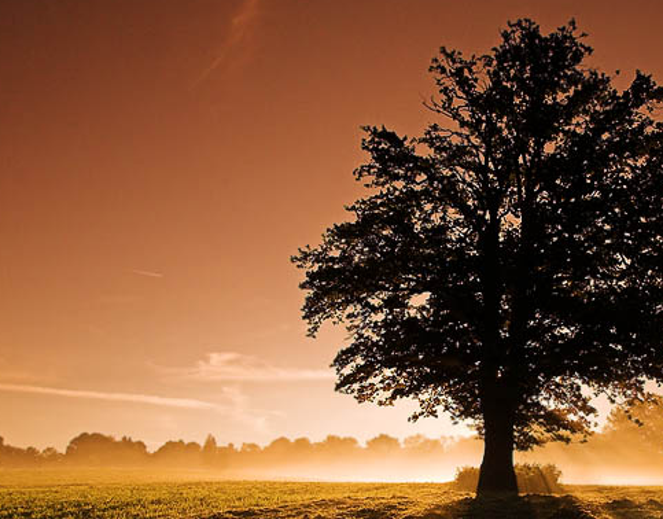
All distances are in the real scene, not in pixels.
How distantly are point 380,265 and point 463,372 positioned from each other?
4282 millimetres

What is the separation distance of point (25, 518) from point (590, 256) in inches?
651

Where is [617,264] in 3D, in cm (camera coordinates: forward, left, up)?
(1825, -867, -13)

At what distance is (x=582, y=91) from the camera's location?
20.1 m

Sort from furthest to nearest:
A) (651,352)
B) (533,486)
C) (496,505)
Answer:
(533,486) → (651,352) → (496,505)

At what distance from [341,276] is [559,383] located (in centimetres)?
789

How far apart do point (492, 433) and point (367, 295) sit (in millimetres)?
5780

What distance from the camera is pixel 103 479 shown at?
137 feet

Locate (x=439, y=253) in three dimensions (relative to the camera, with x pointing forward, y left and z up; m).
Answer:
(19.17, -3.38, 0.18)

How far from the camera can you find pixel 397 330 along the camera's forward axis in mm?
19003

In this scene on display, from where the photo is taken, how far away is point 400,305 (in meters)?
19.5

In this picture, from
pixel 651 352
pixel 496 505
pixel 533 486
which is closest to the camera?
pixel 496 505

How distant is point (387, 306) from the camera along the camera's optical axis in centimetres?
1957

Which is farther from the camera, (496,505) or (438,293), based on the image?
(438,293)

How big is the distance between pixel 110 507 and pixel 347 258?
32.1 ft

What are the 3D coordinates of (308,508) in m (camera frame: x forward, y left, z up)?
(15.56, 0.53, -6.19)

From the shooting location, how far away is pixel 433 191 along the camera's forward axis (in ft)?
65.6

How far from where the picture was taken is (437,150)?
20467 millimetres

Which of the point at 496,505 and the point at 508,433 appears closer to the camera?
the point at 496,505

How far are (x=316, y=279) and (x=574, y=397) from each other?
30.5ft

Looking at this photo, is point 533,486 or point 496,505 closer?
point 496,505

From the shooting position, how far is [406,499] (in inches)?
713

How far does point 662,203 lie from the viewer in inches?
713
